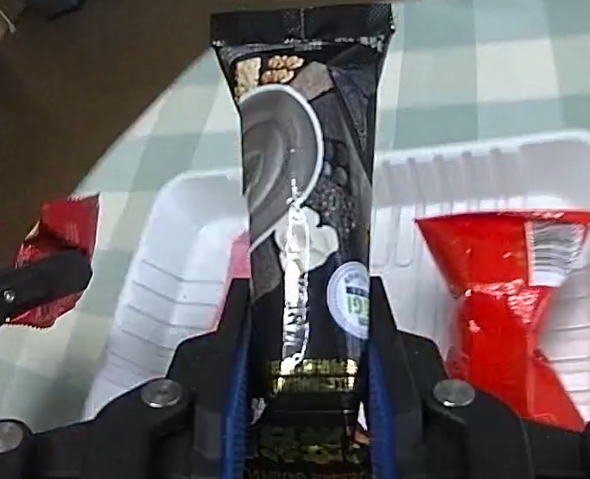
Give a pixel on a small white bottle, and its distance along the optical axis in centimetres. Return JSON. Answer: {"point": null, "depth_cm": null}
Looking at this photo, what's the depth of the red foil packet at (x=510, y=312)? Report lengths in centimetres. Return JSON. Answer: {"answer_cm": 18}
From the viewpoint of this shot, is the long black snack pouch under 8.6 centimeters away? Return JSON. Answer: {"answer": false}
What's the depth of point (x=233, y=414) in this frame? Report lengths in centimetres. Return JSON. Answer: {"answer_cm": 8}
